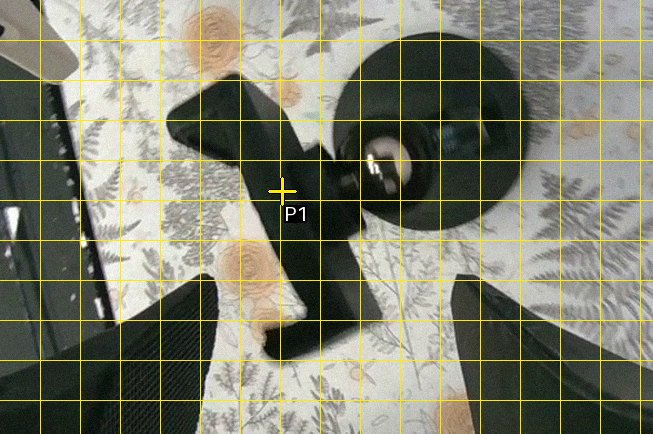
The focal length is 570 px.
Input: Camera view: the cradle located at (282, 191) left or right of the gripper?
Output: left
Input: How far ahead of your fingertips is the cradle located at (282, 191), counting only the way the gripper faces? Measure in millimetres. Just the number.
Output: 9
